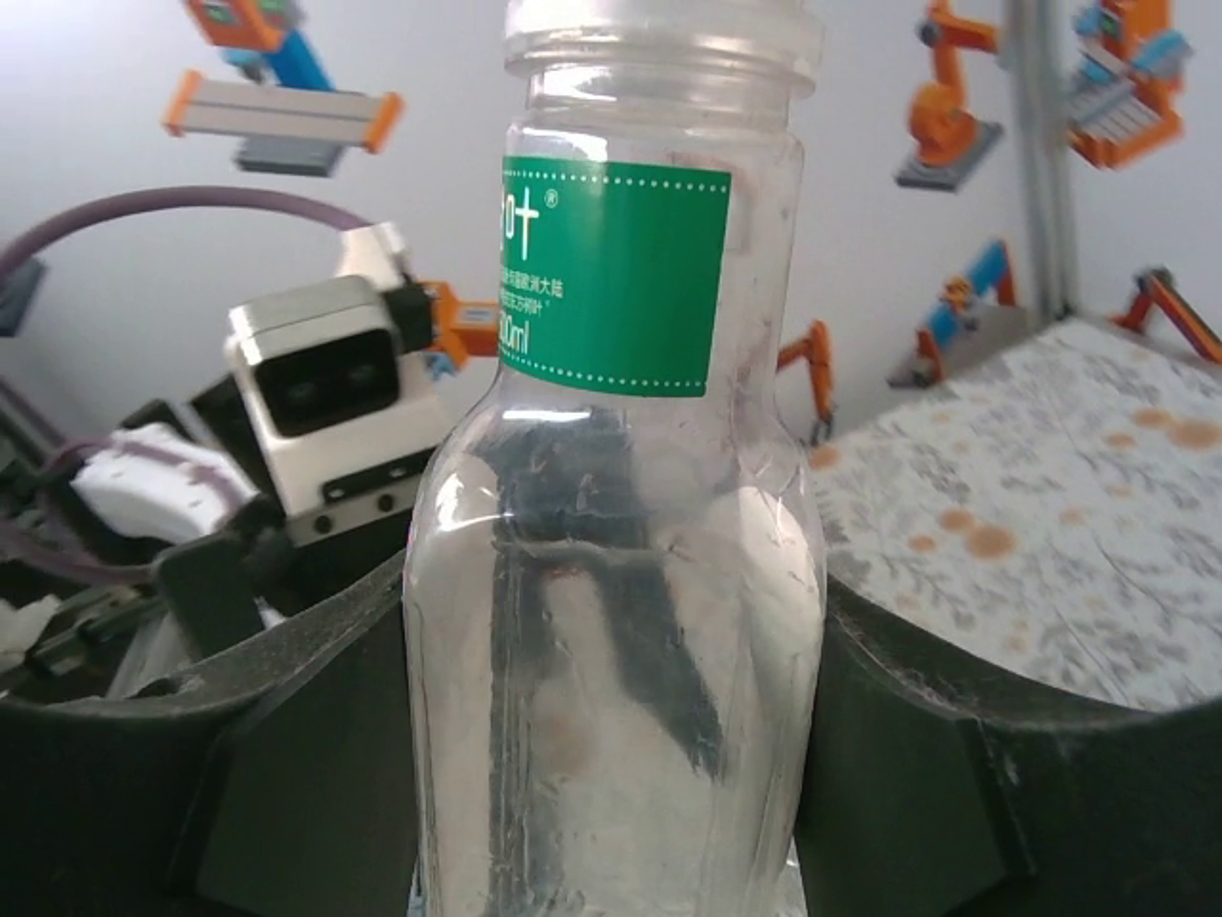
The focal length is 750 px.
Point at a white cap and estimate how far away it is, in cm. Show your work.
Pixel: (774, 37)
Edges: (506, 46), (820, 46)
Apparent size = 820 - 506 = 314 px
Physical size ≈ 3.7 cm
Depth = focal length · physical size / apparent size = 750 · 3.7 / 314 = 8.8 cm
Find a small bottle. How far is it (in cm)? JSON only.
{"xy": [613, 577], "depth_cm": 9.2}
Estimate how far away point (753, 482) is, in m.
0.096
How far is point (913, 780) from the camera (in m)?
0.072
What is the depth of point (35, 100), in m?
0.584
